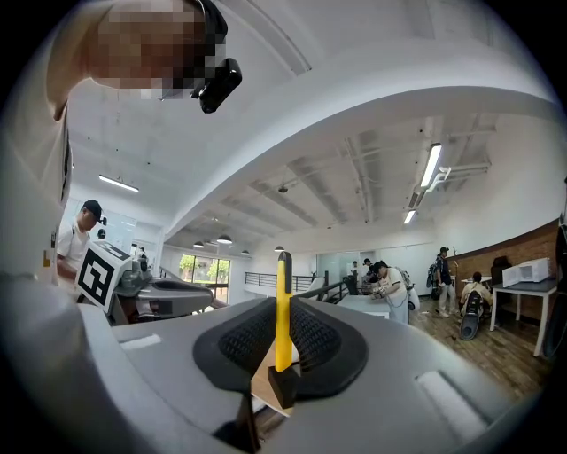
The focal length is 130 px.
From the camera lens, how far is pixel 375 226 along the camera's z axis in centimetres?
534.0

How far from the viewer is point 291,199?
473.1cm

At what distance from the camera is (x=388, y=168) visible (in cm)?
253.3

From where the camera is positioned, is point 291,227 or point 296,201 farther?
point 291,227

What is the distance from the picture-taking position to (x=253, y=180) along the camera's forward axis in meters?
1.342

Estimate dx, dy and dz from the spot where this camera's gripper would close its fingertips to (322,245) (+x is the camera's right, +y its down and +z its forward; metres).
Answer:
(2.160, 0.727, 6.756)

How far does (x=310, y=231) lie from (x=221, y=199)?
6163mm

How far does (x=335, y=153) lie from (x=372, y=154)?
31.13 inches

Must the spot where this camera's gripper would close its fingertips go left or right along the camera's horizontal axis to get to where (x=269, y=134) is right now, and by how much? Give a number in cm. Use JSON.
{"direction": "left", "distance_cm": 10.2}

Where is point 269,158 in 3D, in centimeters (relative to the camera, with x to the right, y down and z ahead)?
(-10.3, -60.9, 105.3)

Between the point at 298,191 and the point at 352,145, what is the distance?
7.721 ft

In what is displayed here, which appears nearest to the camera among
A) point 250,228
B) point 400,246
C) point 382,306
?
point 382,306

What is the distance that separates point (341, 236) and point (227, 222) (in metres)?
5.623

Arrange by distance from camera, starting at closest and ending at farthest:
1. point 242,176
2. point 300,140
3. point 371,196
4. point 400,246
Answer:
1. point 300,140
2. point 242,176
3. point 371,196
4. point 400,246

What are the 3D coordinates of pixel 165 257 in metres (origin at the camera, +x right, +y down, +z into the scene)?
(-6.328, 1.476, 5.872)

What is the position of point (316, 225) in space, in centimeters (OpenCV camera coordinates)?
(182.2, -24.4, 689.9)

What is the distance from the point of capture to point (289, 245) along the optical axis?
783.3cm

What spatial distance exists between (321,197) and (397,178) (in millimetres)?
2256

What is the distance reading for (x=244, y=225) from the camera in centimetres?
661.0

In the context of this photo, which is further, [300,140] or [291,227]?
[291,227]

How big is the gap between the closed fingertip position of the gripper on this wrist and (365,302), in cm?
261.4

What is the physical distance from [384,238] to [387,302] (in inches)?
172.35

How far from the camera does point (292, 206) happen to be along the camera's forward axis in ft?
16.999

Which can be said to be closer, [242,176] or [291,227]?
[242,176]

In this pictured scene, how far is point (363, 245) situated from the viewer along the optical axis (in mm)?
5611

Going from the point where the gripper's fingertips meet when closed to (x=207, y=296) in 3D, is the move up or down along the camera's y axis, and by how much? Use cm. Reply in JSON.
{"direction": "down", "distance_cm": 4.4}

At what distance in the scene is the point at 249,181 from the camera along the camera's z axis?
1351mm
